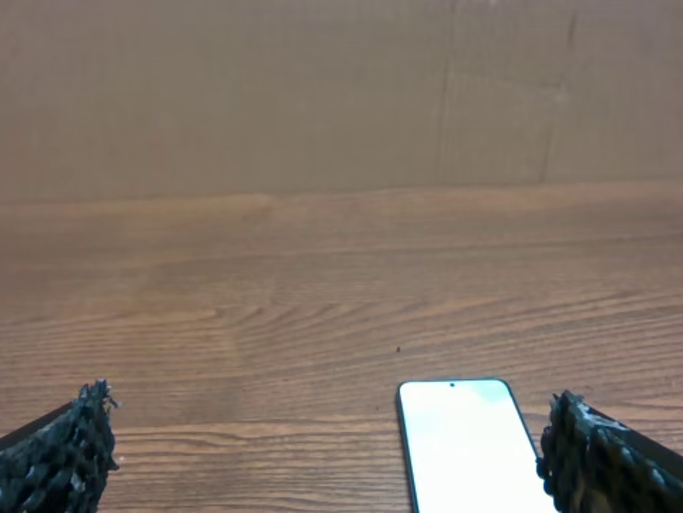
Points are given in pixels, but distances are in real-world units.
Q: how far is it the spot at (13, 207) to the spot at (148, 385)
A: 43.7 cm.
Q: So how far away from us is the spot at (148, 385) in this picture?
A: 33.0 cm.
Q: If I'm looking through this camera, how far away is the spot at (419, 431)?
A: 28.2 cm.
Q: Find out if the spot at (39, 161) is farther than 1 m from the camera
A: No.
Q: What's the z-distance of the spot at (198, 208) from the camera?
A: 58.4 cm.
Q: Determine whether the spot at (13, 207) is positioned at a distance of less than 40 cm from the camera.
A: No.
